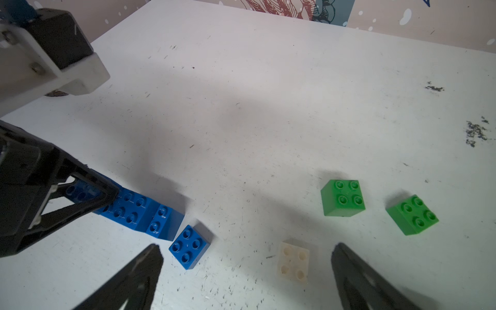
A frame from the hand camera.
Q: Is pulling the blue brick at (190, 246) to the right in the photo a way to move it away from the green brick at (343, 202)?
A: No.
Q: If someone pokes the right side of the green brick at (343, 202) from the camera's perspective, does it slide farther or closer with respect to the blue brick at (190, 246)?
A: Closer.
